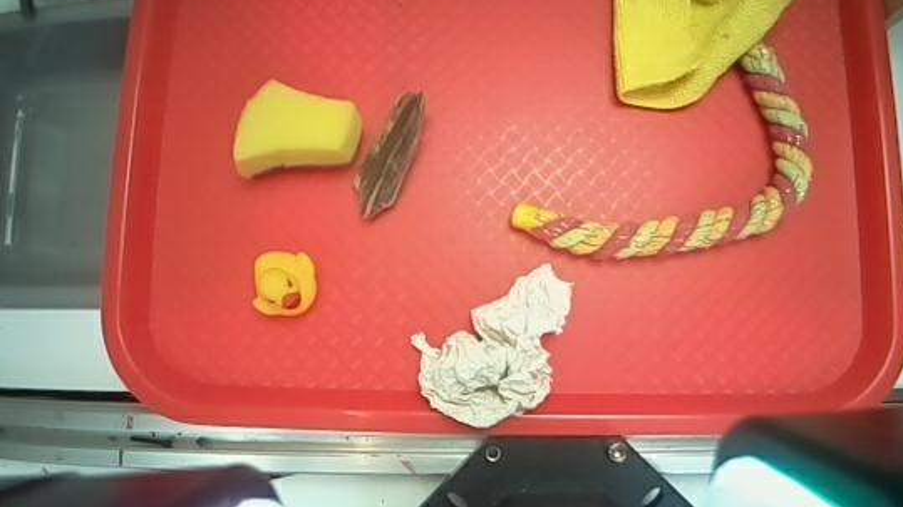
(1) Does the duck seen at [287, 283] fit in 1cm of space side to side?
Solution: no
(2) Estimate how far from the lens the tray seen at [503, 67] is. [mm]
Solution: 296
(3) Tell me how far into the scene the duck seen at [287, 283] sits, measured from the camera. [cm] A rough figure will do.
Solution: 27
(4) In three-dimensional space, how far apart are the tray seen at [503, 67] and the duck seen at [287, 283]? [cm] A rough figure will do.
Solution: 16
